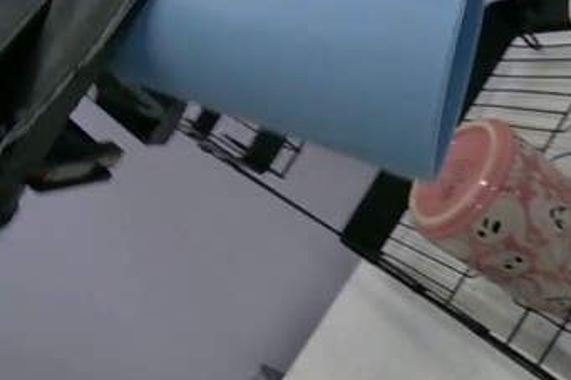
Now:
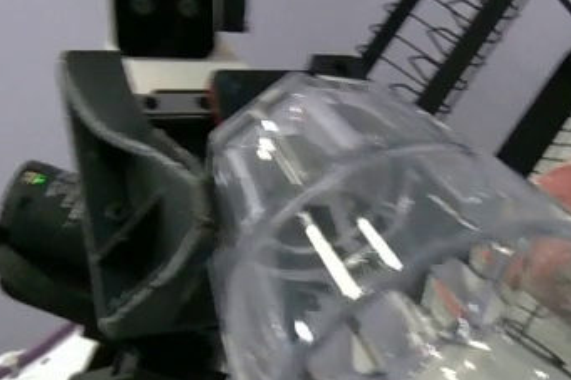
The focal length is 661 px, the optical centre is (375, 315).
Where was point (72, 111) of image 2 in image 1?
moved
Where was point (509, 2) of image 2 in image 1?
out of view
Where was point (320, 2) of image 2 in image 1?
out of view
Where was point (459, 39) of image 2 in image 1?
out of view
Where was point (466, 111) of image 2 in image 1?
hidden
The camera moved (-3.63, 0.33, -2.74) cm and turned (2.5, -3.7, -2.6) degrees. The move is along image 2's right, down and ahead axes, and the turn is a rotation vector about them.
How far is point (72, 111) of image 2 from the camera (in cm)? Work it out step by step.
Same point in image 1: it moved, so can't triangulate
Depth by eye ≈ 21.9 cm
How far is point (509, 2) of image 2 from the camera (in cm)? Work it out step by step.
Same point in image 1: out of view, so can't triangulate
Depth by eye ≈ 42.1 cm
